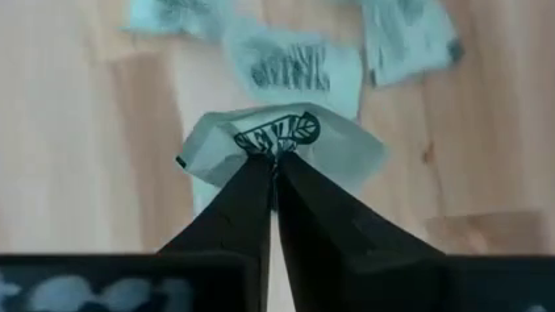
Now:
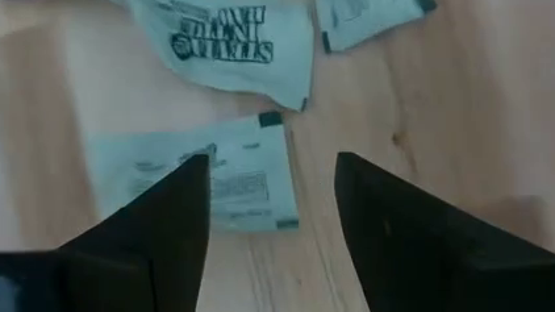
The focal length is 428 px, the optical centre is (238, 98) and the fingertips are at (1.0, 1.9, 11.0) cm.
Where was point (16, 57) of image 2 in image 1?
[138, 77]
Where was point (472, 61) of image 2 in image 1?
[494, 99]
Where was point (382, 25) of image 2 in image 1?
[419, 67]
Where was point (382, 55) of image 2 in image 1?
[418, 90]
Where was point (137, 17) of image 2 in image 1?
[227, 52]
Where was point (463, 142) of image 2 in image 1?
[482, 165]
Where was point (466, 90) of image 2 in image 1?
[487, 123]
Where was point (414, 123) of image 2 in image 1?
[442, 147]
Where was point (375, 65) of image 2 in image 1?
[412, 97]
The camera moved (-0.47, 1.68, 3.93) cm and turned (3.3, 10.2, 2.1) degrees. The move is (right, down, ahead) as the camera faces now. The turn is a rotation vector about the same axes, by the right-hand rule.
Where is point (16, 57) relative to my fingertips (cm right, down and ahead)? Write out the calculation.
Same point in image 1: (138, 77)
Lens distortion: small
Without the rotation = (138, 77) rotated by (-3.3, -10.2, -2.1) degrees = (53, 107)
Disparity in y = 107 - 57 = 50 px
Pixels from centre = 107 - 98 = 9 px
Depth = (focal length * move down - pixels from centre * move ahead) / disparity = (428 * 1.68 - 9 * 3.93) / 50 = (719.04 - 35.37) / 50 = 683.67 / 50 = 13.7 cm
Right of the camera = (x - centre x) * depth / focal length = (16 - 238) * 13.7 / 428 = -7.1 cm
Down from the camera = (y - centre y) * depth / focal length = (57 - 98) * 13.7 / 428 = -1.3 cm
Offset = (right, down, depth) - fingertips = (-7.1, -1.3, 13.7) - (1.0, 1.9, 11.0) = (-8.1, -3.2, 2.7) cm
Between the fingers? no
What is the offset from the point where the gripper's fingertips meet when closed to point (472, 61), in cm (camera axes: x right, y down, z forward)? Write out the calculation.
Same point in image 1: (494, 99)
Lens distortion: small
Without the rotation = (494, 99) rotated by (-3.3, -10.2, -2.1) degrees = (400, 115)
Disparity in x = 400 - 472 = -72 px
Pixels from centre = 400 - 238 = 162 px
Depth = (focal length * move right - pixels from centre * move ahead) / disparity = (428 * (-0.47) - 162 * 3.93) / (-72) = (-201.16 - 636.66) / (-72) = -837.82 / (-72) = 11.6 cm
Right of the camera = (x - centre x) * depth / focal length = (472 - 238) * 11.6 / 428 = 6.3 cm
Down from the camera = (y - centre y) * depth / focal length = (61 - 98) * 11.6 / 428 = -1.0 cm
Offset = (right, down, depth) - fingertips = (6.3, -1.0, 11.6) - (1.0, 1.9, 11.0) = (5.3, -2.9, 0.6) cm
Between the fingers? no
